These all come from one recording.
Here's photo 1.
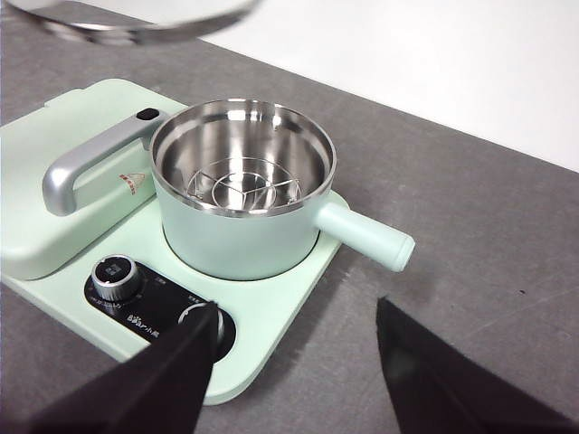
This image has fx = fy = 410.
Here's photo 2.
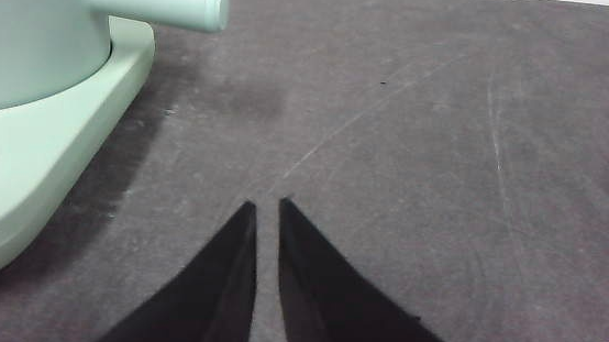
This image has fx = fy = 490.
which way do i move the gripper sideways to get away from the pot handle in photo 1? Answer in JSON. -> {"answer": "left"}
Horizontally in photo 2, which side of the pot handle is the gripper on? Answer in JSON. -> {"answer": "right"}
